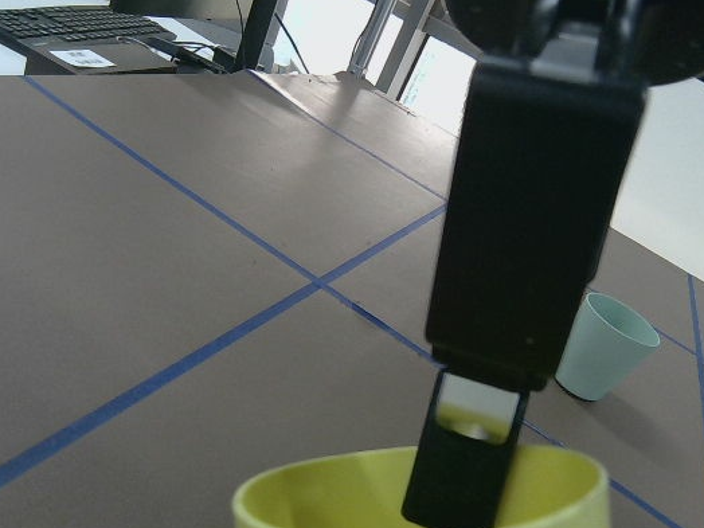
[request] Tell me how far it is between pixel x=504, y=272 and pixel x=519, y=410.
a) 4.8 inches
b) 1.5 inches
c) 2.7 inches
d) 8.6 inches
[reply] b
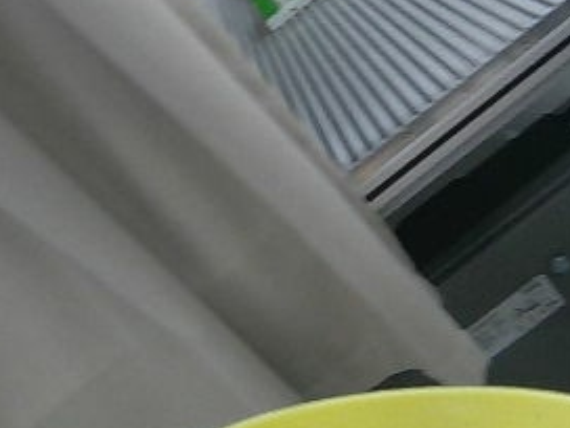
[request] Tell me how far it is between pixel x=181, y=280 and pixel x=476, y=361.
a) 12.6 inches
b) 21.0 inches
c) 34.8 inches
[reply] a
